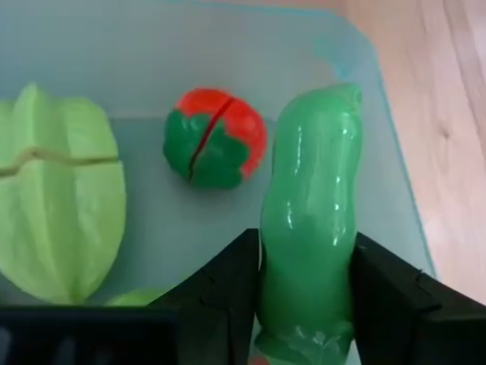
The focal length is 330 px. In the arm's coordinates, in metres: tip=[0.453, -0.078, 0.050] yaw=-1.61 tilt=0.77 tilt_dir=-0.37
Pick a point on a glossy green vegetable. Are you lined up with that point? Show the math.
Glossy green vegetable: at (309, 183)
Spot straight below the gripper: (297, 243)
Error right in the picture ≈ -0.008 m, ignoring height (the point only appears right of the landing spot because of the viewpoint)
Error up in the picture ≈ 0.010 m
Picture right, in the arm's axes = (cos(yaw), sin(yaw)) = (cos(-1.61), sin(-1.61)) = (-0.039, -0.999)
Picture up, in the arm's axes = (-sin(yaw), cos(yaw)) = (0.999, -0.039)
Move = error right × picture right + error up × picture up = -0.008 × (-0.039, -0.999) + 0.010 × (0.999, -0.039) = (0.010, 0.008) m
Target = tip + move = (0.453, -0.078) + (0.010, 0.008) = (0.463, -0.070) m
Length of the move = √(0.010² + 0.008²) = 0.013 m
Lined up (within 0.02 m)? 0.013 < 0.02, so yes
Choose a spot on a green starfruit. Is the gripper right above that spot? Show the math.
Green starfruit: at (36, 194)
Spot straight below the gripper: (297, 243)
Error right in the picture ≈ -0.083 m
Error up in the picture ≈ 0.014 m
Picture right, in the arm's axes = (cos(yaw), sin(yaw)) = (cos(-1.61), sin(-1.61)) = (-0.039, -0.999)
Picture up, in the arm's axes = (-sin(yaw), cos(yaw)) = (0.999, -0.039)
Move = error right × picture right + error up × picture up = -0.083 × (-0.039, -0.999) + 0.014 × (0.999, -0.039) = (0.017, 0.082) m
Target = tip + move = (0.453, -0.078) + (0.017, 0.082) = (0.470, 0.004) m
Length of the move = √(0.017² + 0.082²) = 0.084 m
Lined up (within 0.02 m)? 0.084 ≥ 0.02, so no
